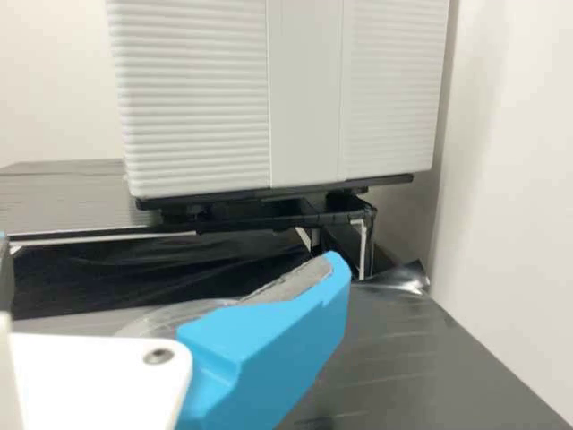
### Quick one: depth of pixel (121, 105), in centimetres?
33.7 centimetres.

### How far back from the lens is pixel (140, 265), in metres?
0.818 metres.

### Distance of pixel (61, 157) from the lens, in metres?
1.137 metres.

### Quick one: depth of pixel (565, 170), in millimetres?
318 millimetres.

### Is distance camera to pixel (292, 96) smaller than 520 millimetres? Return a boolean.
True

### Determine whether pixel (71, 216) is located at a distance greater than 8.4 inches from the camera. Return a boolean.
True

